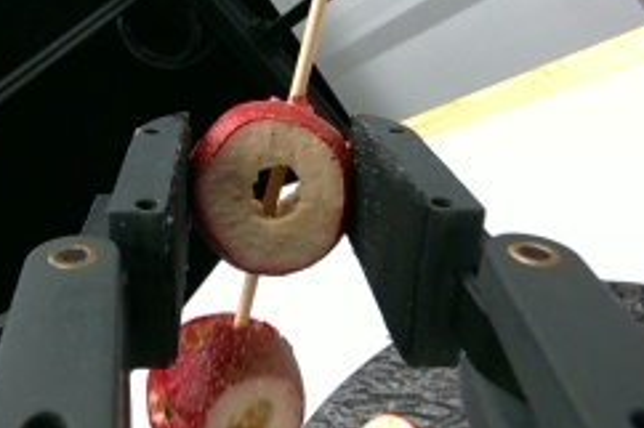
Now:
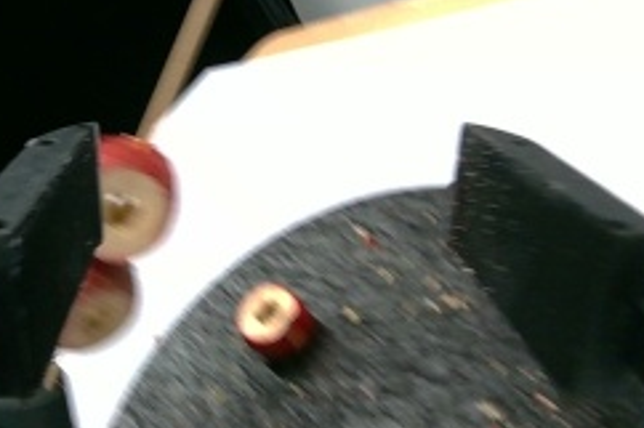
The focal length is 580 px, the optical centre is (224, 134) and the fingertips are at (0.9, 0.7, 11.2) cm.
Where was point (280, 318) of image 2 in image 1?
out of view
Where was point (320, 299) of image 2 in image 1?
[441, 425]
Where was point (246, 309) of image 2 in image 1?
out of view
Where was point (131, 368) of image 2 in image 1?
out of view
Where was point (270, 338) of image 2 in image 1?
out of view
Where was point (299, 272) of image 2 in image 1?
[414, 398]
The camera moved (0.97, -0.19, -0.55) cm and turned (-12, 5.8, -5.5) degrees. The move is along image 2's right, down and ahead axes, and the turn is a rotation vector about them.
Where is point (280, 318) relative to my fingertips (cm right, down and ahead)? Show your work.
In image 1: out of view, so can't triangulate
Depth by eye: about 23.5 cm
Right of the camera = (x - centre x) * depth / focal length = (280 - 224) * 23.5 / 580 = 2.3 cm
Down from the camera = (y - centre y) * depth / focal length = (318 - 134) * 23.5 / 580 = 7.5 cm
Offset = (right, down, depth) - fingertips = (2.3, 7.5, 23.5) - (0.9, 0.7, 11.2) = (1.4, 6.8, 12.3) cm
Between the fingers? no
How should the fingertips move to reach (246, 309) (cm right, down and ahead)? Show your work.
In image 1: out of view, so can't triangulate
Depth by eye: about 25.0 cm
Right of the camera = (x - centre x) * depth / focal length = (246 - 224) * 25.0 / 580 = 0.9 cm
Down from the camera = (y - centre y) * depth / focal length = (309 - 134) * 25.0 / 580 = 7.5 cm
Offset = (right, down, depth) - fingertips = (0.9, 7.5, 25.0) - (0.9, 0.7, 11.2) = (0.0, 6.8, 13.8) cm
Between the fingers? no
